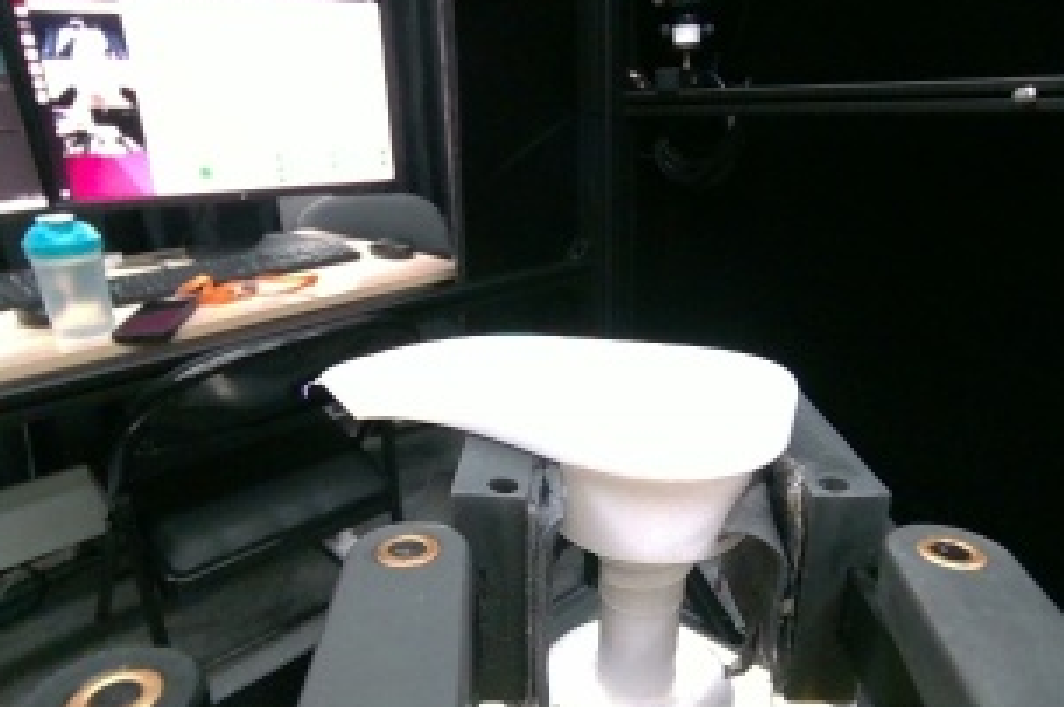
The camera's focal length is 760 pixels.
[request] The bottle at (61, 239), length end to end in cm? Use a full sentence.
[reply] The estimate for the length of the bottle at (61, 239) is 16.1cm.
